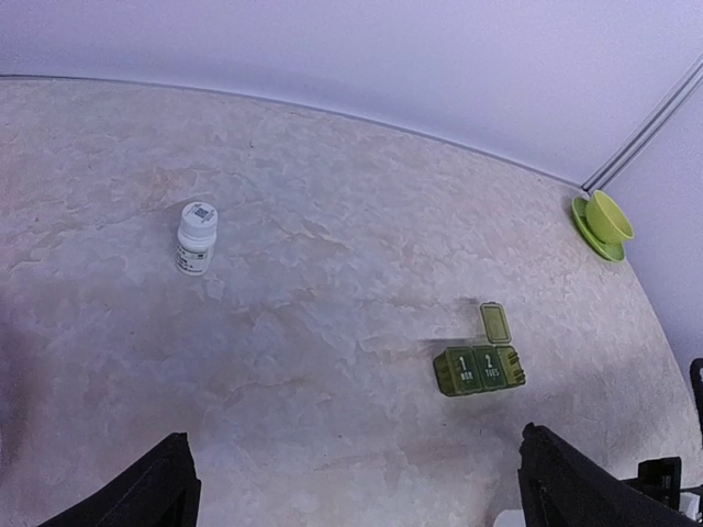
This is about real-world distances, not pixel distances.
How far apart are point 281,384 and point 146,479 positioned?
0.623ft

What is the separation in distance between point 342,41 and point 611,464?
601 millimetres

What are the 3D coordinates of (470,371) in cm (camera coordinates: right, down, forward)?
(9.5, 8.7, 29.7)

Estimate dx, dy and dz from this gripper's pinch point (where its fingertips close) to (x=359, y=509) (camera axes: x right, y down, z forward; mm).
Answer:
(3, 113, 129)

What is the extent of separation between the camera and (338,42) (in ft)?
1.425

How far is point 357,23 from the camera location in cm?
41.6

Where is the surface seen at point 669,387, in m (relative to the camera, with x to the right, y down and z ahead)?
(0.526, 0.204, 0.471)

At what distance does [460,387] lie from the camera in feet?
0.931

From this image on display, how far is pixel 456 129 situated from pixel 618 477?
0.553 metres

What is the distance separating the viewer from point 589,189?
0.794m

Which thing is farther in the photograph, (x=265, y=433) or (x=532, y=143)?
(x=532, y=143)

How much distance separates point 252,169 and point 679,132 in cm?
84.7

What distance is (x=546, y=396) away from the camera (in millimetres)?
348

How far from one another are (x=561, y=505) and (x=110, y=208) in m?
0.339

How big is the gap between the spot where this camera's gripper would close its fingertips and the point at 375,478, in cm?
17.6

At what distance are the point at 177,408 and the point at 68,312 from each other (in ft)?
0.338

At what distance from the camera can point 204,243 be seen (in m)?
0.254

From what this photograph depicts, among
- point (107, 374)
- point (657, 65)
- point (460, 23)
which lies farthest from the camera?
point (657, 65)

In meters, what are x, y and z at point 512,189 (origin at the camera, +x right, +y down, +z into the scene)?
(0.251, -0.118, 0.571)

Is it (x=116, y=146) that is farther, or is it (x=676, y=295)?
(x=676, y=295)

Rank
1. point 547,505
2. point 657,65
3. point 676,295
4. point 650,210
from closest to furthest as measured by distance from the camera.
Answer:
point 547,505
point 657,65
point 676,295
point 650,210

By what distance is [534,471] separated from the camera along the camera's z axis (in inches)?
3.32

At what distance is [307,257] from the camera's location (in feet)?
1.085

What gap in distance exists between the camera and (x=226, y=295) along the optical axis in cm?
27.8

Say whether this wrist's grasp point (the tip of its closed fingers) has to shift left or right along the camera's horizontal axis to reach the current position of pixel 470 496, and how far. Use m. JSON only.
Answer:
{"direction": "right", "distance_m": 0.090}

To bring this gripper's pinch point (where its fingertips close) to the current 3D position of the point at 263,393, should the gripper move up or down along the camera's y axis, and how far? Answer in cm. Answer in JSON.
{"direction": "down", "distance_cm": 3.7}

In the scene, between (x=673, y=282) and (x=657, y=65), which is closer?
(x=657, y=65)
